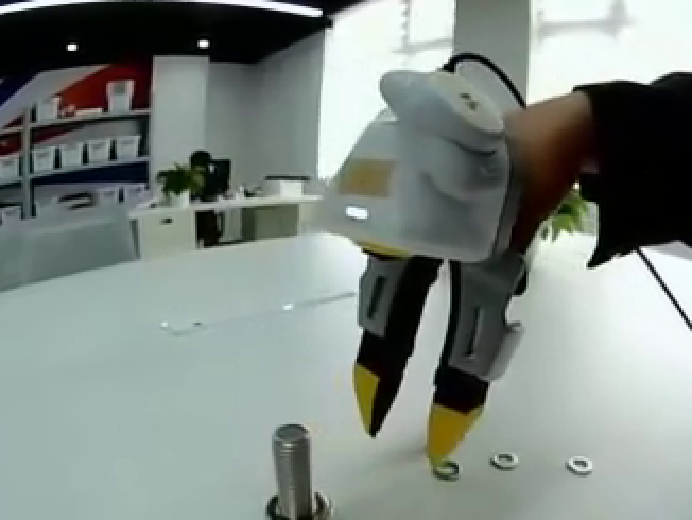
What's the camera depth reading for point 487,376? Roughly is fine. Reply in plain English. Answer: The distance from the camera to point 487,376 is 21 centimetres.
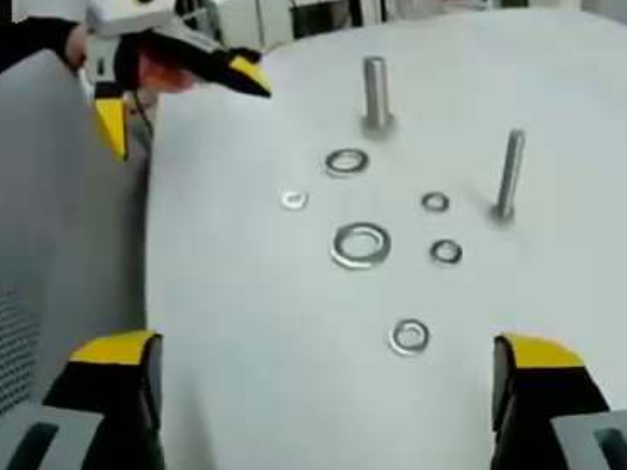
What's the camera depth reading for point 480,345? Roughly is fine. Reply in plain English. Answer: The distance from the camera to point 480,345 is 15 centimetres.
